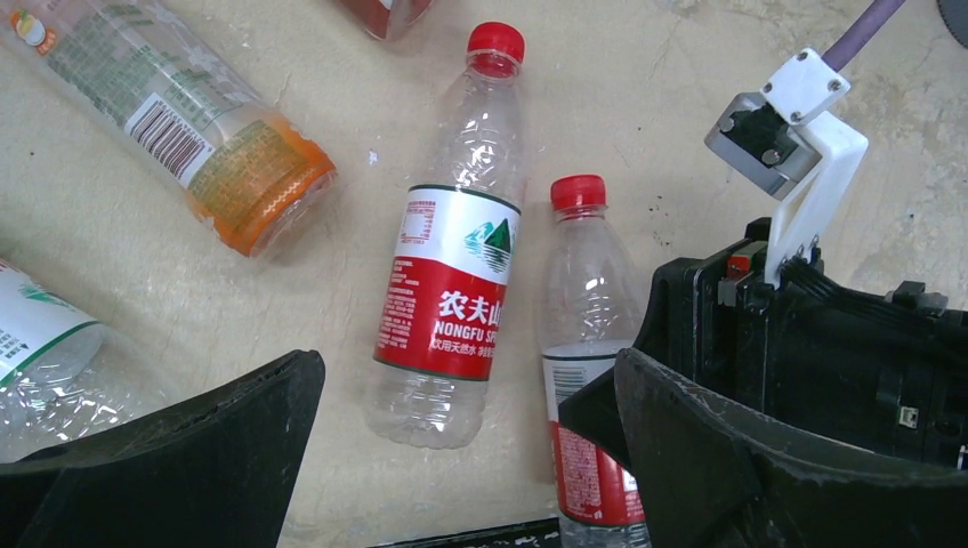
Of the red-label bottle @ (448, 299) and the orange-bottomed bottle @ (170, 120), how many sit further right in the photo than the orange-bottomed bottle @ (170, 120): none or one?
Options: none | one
one

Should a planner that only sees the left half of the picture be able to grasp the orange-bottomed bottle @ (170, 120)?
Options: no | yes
yes

